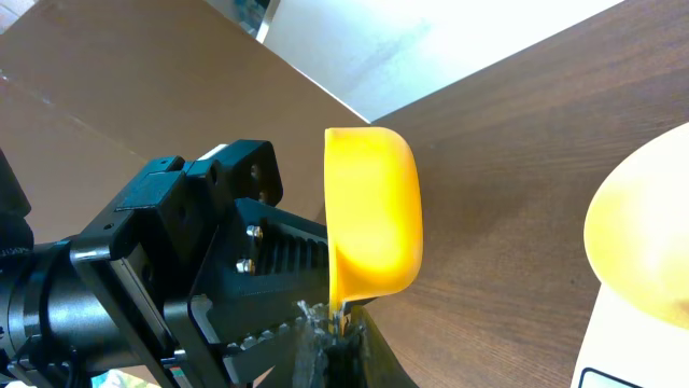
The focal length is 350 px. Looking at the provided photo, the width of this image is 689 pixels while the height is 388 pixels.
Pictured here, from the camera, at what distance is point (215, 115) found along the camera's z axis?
2.769ft

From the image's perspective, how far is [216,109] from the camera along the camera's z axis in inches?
33.29

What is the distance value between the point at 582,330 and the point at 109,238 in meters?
0.303

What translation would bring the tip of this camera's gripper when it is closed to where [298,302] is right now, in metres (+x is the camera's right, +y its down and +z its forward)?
(-0.015, 0.004, 0.031)

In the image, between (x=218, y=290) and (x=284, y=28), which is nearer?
(x=218, y=290)

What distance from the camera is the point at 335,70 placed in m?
0.847

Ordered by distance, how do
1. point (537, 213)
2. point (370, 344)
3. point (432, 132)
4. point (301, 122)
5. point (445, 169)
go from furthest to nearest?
point (301, 122), point (432, 132), point (445, 169), point (537, 213), point (370, 344)

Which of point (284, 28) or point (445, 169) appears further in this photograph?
point (284, 28)

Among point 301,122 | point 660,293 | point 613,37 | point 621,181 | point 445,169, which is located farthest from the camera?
point 301,122

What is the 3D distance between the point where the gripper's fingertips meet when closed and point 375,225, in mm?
28

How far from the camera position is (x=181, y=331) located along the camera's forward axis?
11.5 cm

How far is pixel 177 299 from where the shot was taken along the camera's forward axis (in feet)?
0.377

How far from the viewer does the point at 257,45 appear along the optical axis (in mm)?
890

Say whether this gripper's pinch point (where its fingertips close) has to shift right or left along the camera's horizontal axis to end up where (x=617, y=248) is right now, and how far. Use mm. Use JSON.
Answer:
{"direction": "right", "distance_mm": 159}

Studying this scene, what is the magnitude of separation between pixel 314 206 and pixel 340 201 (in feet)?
2.722

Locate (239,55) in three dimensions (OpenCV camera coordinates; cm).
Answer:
(-25.5, -34.5, 87.1)

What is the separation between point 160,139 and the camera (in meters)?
0.799

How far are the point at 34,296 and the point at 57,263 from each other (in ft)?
0.043

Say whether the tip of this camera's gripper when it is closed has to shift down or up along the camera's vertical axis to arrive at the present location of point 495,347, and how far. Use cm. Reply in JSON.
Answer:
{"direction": "down", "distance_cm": 10.0}

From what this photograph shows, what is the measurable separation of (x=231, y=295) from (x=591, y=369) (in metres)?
0.233

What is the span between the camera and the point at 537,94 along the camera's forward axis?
45.2 centimetres

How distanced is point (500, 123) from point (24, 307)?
51.2 cm

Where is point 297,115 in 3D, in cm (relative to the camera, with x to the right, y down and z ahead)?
(-11.5, -20.4, 92.0)

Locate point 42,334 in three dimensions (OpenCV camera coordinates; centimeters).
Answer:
(-10.6, 5.0, 12.2)

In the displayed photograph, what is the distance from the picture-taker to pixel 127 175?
77.2cm

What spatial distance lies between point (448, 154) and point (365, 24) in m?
0.310

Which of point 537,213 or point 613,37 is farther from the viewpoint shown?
point 613,37
